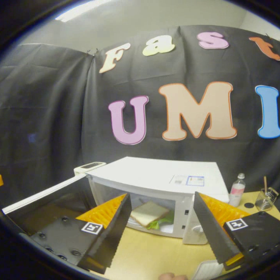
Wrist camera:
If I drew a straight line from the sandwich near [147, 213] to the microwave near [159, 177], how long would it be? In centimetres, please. My estimate is 19.9 cm.
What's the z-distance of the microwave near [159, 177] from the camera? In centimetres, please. It's about 33.7 cm away.
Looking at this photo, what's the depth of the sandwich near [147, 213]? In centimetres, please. I'd say 39.1 cm.
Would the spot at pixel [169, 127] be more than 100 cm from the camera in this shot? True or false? false
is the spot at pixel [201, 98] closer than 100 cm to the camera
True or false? true
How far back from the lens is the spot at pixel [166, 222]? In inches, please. 13.4 in, roughly.
